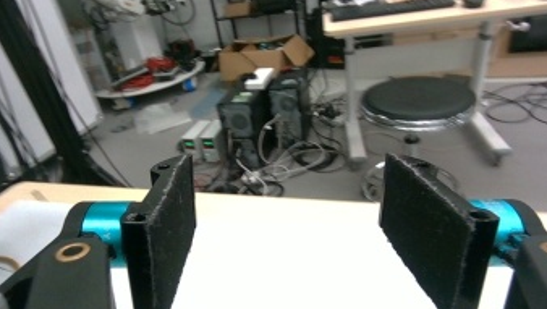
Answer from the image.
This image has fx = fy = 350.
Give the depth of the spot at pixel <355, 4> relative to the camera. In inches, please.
61.3 inches.
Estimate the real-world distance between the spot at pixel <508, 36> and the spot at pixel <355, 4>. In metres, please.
Best guess: 1.200 metres.
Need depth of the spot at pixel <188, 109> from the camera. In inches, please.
That's 103.0 inches.
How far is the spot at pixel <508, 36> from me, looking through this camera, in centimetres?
About 216.4 centimetres from the camera.
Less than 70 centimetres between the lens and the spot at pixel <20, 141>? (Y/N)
N
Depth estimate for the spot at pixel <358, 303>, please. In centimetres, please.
Roughly 33.4 centimetres.
